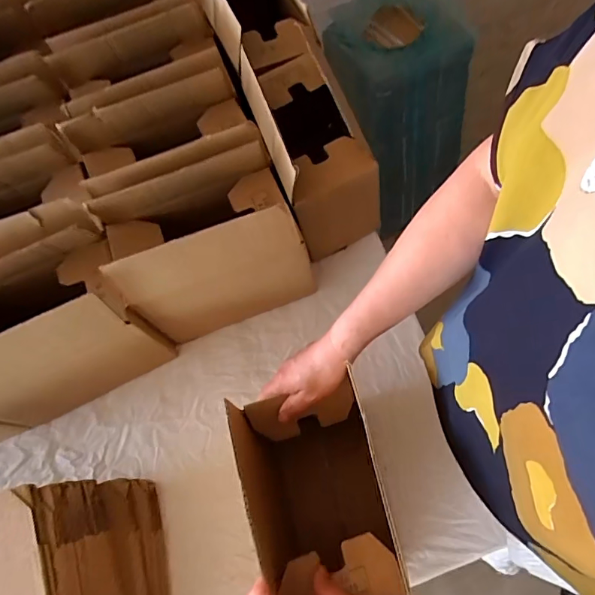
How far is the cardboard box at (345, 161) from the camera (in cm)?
68.1
